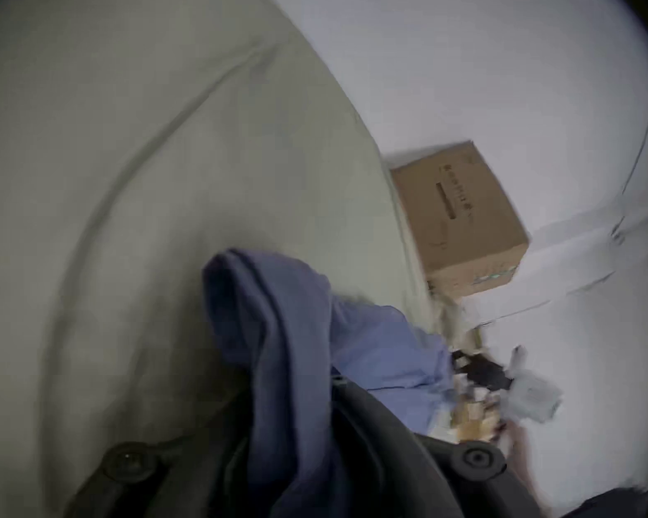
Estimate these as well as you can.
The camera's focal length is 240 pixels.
the point at <431, 223> depth value: 103 cm
depth of the point at <495, 237>: 83 cm
the point at <455, 223> depth value: 96 cm
range offset the point at <490, 160> behind the point at <398, 123>: 15 cm
depth of the point at <351, 71>: 71 cm
the point at <344, 72> camera distance: 71 cm
line length the point at <431, 223> to the point at <351, 71>: 74 cm
